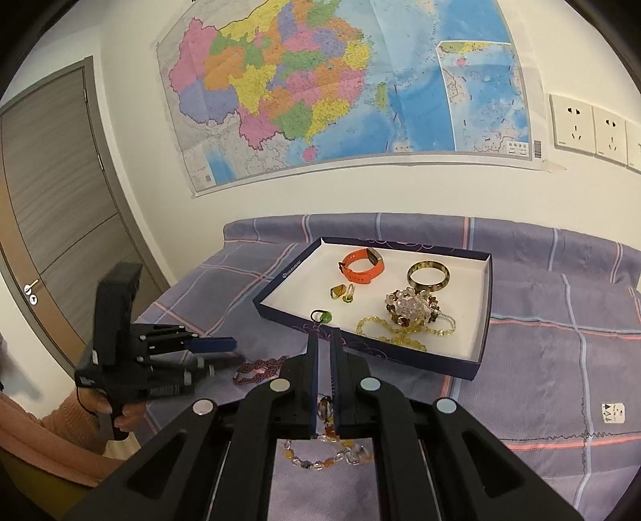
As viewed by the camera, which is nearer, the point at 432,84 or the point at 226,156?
the point at 432,84

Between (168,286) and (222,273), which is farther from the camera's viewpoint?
(168,286)

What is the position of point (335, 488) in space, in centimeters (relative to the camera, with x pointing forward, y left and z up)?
(14.6, -1.1, -17.4)

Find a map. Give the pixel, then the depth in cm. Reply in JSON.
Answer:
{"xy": [320, 88], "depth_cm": 34.9}

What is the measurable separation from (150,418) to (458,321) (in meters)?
0.42

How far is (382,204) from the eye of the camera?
0.45m

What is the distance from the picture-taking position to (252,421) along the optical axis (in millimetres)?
59

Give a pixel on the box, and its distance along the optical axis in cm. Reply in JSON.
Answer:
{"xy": [479, 360], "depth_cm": 17.9}

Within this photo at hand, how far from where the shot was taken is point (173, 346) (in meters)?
0.23

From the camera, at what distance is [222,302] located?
40.7 cm

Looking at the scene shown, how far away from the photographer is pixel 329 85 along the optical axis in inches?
13.33

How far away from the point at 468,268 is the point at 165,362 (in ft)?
1.28

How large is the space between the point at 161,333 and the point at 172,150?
2.474 ft

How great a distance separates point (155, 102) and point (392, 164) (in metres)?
0.86

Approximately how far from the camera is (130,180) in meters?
1.02

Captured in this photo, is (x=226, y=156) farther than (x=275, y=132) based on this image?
Yes

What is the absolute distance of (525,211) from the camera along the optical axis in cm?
29.5

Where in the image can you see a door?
[52, 208]

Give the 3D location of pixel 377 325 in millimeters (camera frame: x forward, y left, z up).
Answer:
(287, -67, -58)

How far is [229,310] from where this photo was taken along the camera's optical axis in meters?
0.38
